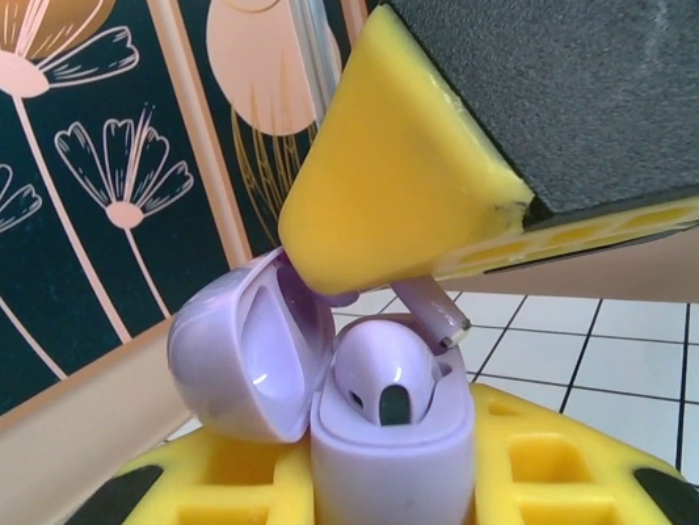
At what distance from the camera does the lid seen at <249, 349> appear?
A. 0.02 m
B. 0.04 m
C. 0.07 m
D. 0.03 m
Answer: C
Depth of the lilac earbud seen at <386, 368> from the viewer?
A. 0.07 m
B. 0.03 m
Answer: A
